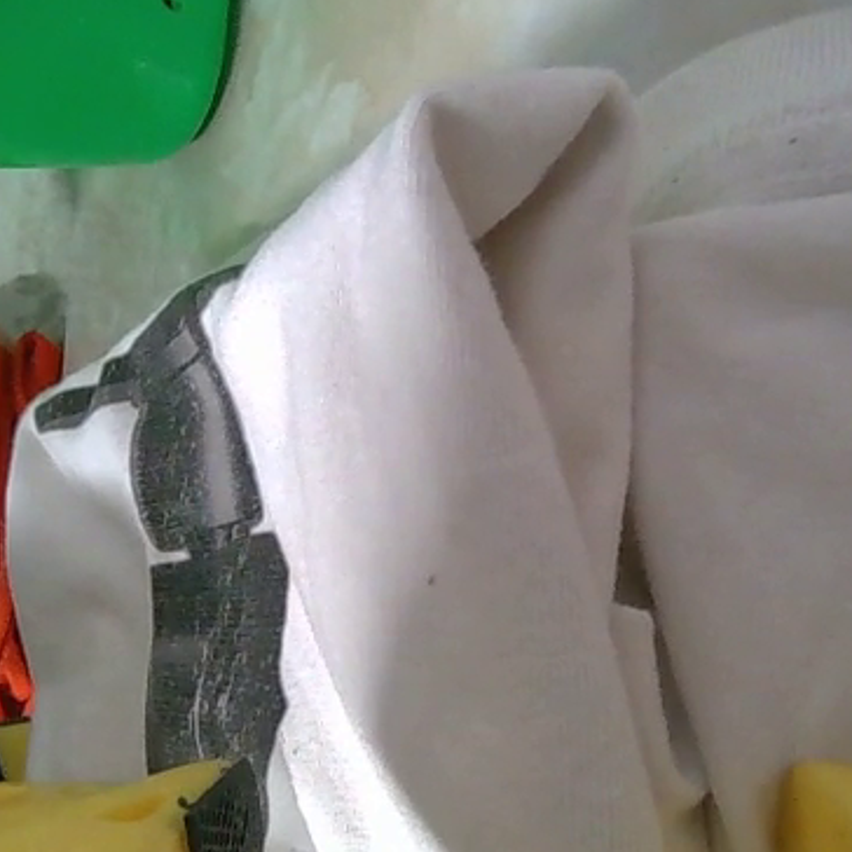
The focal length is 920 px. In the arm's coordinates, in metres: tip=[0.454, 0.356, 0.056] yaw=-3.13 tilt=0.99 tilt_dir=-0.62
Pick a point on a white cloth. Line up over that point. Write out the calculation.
White cloth: at (785, 361)
Spot straight below the gripper: (519, 807)
Error right in the image ~ 0.020 m
Error up in the image ~ 0.045 m
Image right, in the arm's axes = (cos(yaw), sin(yaw)) = (cos(-3.13), sin(-3.13)) = (-1.000, -0.012)
Image up, in the arm's axes = (-sin(yaw), cos(yaw)) = (0.012, -1.000)
Move = error right * image right + error up * image up = 0.020 * (-1.000, -0.012) + 0.045 * (0.012, -1.000) = (-0.019, -0.045) m
New position = tip + move = (0.454, 0.356) + (-0.019, -0.045) = (0.435, 0.311) m
Distance to move = sqrt((-0.019)**2 + (-0.045)**2) = 0.049 m
Lined up already (within 0.02 m)? 0.049 >= 0.02, so no
